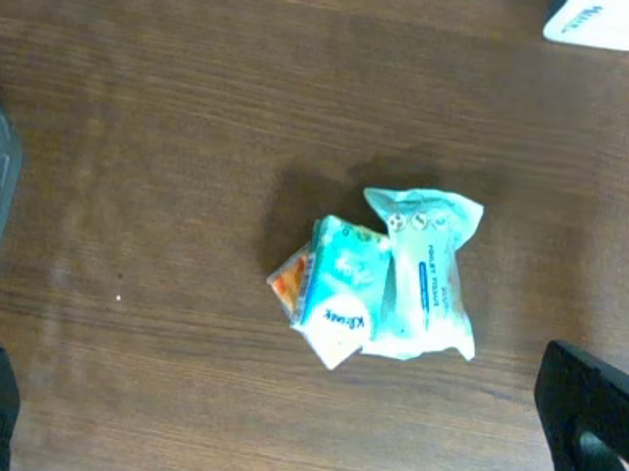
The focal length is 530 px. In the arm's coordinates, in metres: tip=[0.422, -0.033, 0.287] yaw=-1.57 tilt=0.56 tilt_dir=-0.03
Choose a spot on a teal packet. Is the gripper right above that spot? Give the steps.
Teal packet: at (429, 216)
Where the gripper would land: (269, 278)
Offset right in the image ≈ 0.107 m
Offset up in the image ≈ 0.043 m
Image right, in the arm's axes = (cos(yaw), sin(yaw)) = (cos(-1.57), sin(-1.57)) = (0.001, -1.000)
Image up, in the arm's axes = (-sin(yaw), cos(yaw)) = (1.000, 0.001)
Move = offset right × image right + offset up × image up = 0.107 × (0.001, -1.000) + 0.043 × (1.000, 0.001) = (0.043, -0.107) m
New position = tip + move = (0.422, -0.033) + (0.043, -0.107) = (0.465, -0.140) m
Length of the move = √(0.043² + (-0.107)²) = 0.115 m
Lined up (within 0.02 m)? 0.115 ≥ 0.02, so no
